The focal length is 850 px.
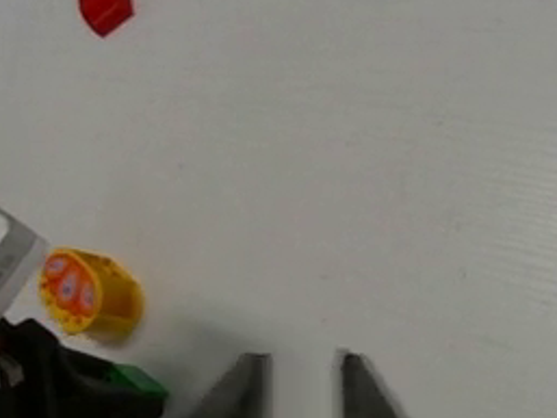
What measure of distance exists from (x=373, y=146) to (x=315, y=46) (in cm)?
7.5

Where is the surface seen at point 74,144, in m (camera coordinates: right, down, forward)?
(-0.135, -0.042, 0.582)

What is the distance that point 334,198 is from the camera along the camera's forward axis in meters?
0.431

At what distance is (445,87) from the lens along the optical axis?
1.326 feet

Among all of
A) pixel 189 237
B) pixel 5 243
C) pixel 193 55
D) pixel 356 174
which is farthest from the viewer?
pixel 193 55

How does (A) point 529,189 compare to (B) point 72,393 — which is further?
(B) point 72,393

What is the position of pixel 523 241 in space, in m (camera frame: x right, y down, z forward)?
(0.106, 0.014, 0.360)

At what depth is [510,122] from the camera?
377 millimetres

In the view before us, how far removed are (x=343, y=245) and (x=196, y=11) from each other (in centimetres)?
19.5

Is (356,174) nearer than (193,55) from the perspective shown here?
Yes

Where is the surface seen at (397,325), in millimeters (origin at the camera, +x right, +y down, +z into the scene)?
(56, 54, 389)

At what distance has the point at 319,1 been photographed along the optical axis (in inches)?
18.48

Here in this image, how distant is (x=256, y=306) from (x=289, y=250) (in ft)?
0.114

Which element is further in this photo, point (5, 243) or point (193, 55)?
point (193, 55)

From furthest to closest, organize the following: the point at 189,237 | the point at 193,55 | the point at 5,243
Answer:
the point at 193,55, the point at 189,237, the point at 5,243

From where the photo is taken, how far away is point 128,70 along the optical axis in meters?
0.562

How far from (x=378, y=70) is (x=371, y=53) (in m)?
0.011

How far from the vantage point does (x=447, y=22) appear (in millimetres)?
412

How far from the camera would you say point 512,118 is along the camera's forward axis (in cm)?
37.7

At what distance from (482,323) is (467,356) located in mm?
16

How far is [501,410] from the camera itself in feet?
1.136

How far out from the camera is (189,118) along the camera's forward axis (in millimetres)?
515

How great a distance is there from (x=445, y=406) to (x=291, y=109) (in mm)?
184
